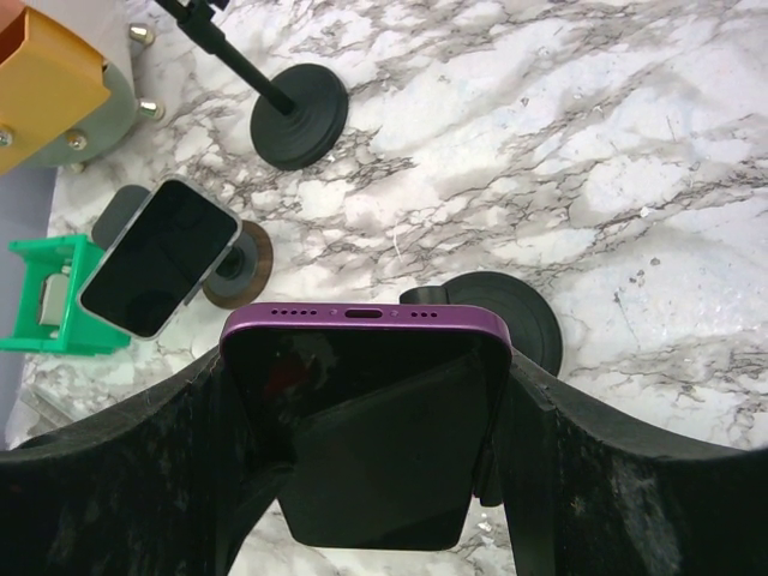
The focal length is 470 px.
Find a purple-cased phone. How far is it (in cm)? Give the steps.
Position in the image: (366, 317)
Opposite edges: (227, 321), (507, 328)
Span in the image = √((507 - 227)² + (328 - 321)²) = 280 px
True span ≈ 6.9 cm
Distance = focal length × true span / span in the image = 470 × 6.9 / 280 = 11.6 cm
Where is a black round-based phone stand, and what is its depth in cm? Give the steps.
Position in the image: (292, 141)
Opposite edges: (266, 161), (332, 73)
Span in the image = √((332 - 266)² + (161 - 73)²) = 110 px
True span ≈ 10.9 cm
Distance = focal length × true span / span in the image = 470 × 10.9 / 110 = 46.6 cm
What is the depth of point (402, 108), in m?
0.436
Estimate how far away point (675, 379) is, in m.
0.308
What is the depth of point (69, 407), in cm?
55.9
